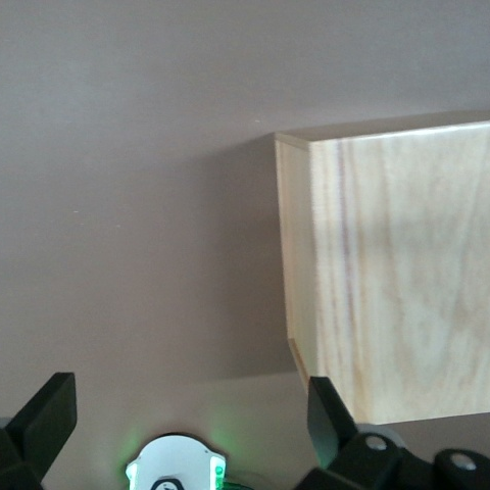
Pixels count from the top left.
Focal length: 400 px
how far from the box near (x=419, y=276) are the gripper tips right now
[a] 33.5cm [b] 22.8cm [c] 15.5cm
[a]
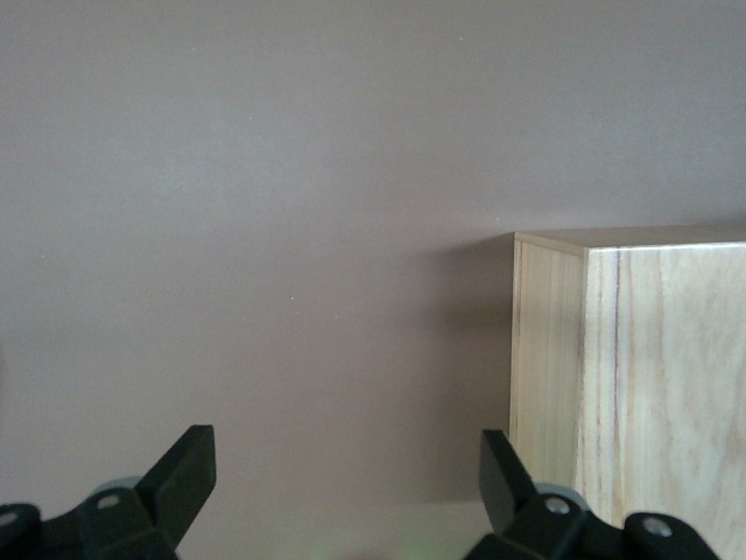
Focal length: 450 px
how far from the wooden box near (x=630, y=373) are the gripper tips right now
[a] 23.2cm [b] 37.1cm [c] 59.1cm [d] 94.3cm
[b]
